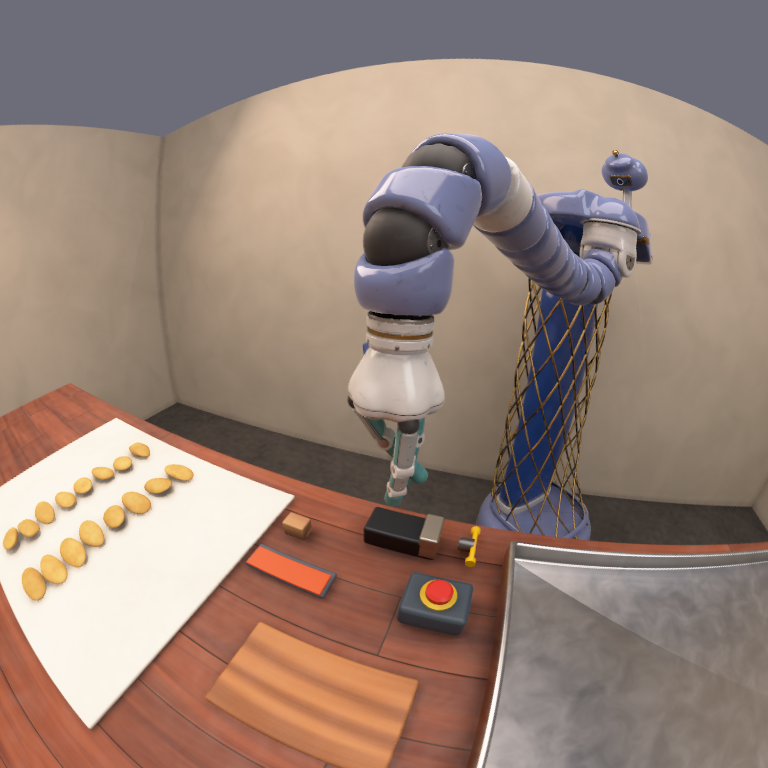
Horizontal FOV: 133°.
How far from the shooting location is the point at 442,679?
280mm

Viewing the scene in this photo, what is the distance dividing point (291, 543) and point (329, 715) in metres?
0.29

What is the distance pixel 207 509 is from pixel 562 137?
1.94 meters

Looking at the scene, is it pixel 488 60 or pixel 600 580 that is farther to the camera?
pixel 488 60

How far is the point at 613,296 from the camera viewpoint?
1311 mm

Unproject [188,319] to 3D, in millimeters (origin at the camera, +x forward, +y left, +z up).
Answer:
(2248, 1538, 508)

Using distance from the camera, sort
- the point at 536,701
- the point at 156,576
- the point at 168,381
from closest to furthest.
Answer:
the point at 536,701, the point at 156,576, the point at 168,381

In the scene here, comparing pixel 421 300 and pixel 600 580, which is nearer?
pixel 421 300

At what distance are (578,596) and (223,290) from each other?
7.844 ft

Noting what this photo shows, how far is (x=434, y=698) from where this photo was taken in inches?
10.06

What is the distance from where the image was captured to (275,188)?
1.66 m

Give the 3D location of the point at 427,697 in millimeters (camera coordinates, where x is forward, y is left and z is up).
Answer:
(257, -51, -364)

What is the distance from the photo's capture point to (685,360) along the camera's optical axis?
125.0cm

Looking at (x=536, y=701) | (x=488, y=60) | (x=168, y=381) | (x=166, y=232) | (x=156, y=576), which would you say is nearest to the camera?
(x=536, y=701)

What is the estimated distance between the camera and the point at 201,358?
2.33 meters

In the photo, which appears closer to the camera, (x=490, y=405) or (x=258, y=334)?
(x=490, y=405)

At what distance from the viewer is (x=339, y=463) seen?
2.01m

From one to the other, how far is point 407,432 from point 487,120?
1.69 metres

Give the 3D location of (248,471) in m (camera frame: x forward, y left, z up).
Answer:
(0.653, 0.292, -0.189)

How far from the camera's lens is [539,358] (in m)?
1.10

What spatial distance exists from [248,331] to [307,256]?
27.06 inches

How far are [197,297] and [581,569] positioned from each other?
2618 millimetres

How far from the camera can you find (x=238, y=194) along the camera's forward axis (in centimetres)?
174.8
